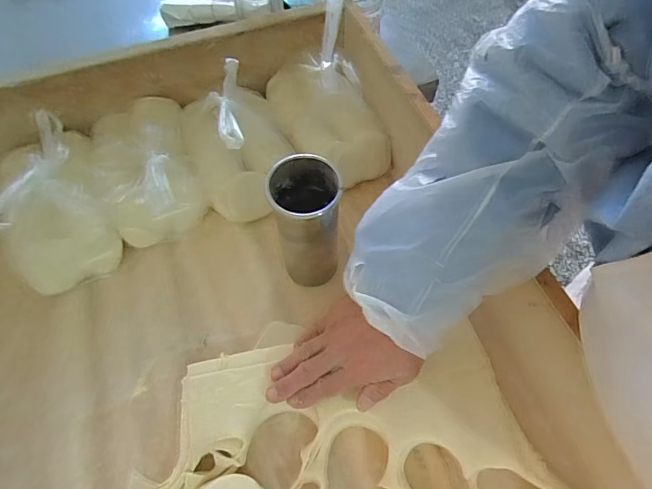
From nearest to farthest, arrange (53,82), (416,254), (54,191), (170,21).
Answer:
1. (416,254)
2. (54,191)
3. (53,82)
4. (170,21)

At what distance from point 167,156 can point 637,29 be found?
43.6 centimetres

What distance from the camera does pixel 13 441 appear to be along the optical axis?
1.354ft

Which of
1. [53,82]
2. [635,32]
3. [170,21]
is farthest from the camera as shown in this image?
[170,21]

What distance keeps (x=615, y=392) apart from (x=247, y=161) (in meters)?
0.419

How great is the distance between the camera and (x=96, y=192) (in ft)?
1.532

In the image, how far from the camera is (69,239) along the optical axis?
47.1 cm

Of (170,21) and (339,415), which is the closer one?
(339,415)

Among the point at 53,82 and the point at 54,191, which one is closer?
the point at 54,191

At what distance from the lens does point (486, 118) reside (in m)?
0.283

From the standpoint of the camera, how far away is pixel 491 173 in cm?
28.7

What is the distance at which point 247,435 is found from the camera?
384 mm

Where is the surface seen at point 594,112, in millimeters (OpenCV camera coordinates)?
(161, -79, 253)

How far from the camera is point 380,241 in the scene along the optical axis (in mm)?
336

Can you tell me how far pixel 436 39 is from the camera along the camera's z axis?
2000 mm

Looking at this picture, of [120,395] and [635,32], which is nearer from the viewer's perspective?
[635,32]

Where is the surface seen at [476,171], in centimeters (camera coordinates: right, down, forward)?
(10.3, -5.0, 28.9)

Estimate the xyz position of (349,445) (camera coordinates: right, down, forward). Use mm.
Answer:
(22, 193, 406)

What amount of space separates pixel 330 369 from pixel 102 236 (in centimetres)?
30.6

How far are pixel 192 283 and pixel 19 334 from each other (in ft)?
0.624

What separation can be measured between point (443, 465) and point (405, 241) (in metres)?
0.231

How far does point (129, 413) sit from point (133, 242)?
0.190 meters

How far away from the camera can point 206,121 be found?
55.0 centimetres
